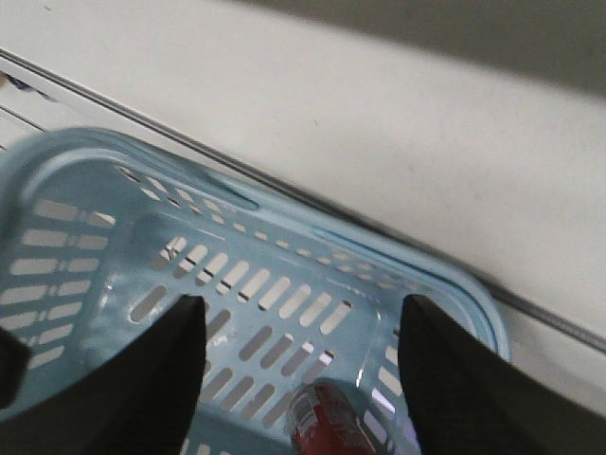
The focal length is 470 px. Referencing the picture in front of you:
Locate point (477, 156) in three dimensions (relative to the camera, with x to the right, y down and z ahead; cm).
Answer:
(11.8, -3.8, 31.6)

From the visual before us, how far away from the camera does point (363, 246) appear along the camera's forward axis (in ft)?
0.714

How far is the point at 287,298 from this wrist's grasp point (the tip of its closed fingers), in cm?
26.3

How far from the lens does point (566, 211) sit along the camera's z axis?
0.289 m

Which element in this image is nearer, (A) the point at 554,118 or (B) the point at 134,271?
(A) the point at 554,118

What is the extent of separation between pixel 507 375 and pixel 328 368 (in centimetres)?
30.6

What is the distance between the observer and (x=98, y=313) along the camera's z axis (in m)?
0.382

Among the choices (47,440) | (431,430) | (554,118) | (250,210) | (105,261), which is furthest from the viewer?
(105,261)

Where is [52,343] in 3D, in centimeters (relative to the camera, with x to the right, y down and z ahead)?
(-18.3, 9.6, 34.9)

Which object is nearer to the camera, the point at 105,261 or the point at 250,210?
the point at 250,210

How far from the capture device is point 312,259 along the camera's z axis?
36.6 centimetres

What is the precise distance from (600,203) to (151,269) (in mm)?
325

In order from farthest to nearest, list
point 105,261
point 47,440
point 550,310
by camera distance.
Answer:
point 105,261, point 550,310, point 47,440

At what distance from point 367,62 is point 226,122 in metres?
0.131

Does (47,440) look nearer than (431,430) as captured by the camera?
Yes

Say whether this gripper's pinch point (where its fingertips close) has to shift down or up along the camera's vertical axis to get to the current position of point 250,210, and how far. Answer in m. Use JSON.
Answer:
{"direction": "up", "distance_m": 0.031}

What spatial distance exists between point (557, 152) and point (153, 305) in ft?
1.036

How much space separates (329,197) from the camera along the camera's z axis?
33.5 centimetres

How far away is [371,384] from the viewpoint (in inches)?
14.03

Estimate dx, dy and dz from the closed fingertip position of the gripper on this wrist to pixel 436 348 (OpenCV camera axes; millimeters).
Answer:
(27, -3, -27)

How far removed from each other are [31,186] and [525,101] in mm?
273

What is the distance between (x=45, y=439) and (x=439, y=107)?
0.956 feet

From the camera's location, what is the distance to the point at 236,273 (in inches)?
15.09

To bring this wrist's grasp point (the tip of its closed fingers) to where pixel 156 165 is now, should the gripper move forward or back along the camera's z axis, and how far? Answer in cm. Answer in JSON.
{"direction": "forward", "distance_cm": 9.5}

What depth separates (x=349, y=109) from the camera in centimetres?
34.2

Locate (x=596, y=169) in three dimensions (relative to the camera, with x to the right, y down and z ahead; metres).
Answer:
(0.184, -0.028, 0.296)

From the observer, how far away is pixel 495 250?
11.33 inches
